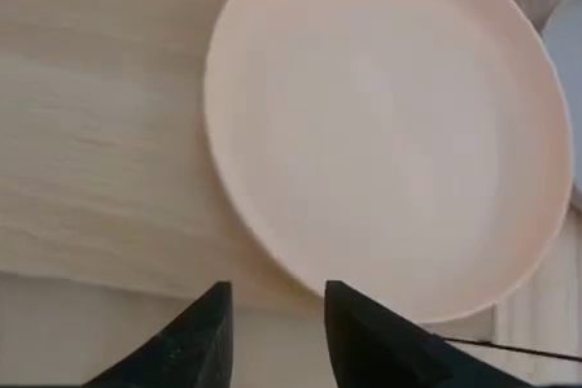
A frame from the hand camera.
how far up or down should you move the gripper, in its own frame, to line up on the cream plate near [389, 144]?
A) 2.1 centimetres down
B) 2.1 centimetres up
B

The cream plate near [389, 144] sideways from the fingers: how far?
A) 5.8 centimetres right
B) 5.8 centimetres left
A

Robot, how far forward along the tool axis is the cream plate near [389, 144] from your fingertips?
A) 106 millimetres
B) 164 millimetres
A

